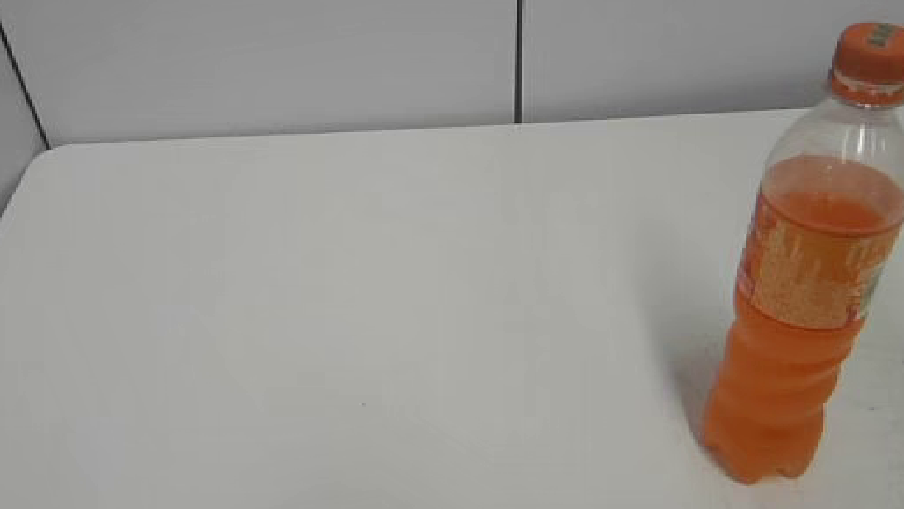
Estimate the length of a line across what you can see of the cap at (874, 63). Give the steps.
True span ≈ 3.1 cm
Edge pixels: (867, 102), (883, 23)
Span in the image = √((883 − 867)² + (102 − 23)²) = 81 px
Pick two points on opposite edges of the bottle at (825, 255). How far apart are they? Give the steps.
True span ≈ 5.6 cm
Edge pixels: (749, 236), (880, 269)
Span in the image = √((880 − 749)² + (269 − 236)²) = 135 px
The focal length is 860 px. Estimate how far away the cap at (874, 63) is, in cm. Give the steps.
Distance from the camera = focal length × true span / span in the image = 860 × 3.1 / 81 = 32.9 cm
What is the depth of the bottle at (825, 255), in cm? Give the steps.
Distance from the camera = focal length × true span / span in the image = 860 × 5.6 / 135 = 35.7 cm
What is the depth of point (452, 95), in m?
0.737
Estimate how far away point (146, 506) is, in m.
0.450
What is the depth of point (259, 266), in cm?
59.9
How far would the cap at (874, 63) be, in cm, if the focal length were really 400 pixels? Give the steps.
Distance from the camera = focal length × true span / span in the image = 400 × 3.1 / 81 = 15.3 cm
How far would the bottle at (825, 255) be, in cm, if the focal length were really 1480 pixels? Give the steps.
Distance from the camera = focal length × true span / span in the image = 1480 × 5.6 / 135 = 61.4 cm
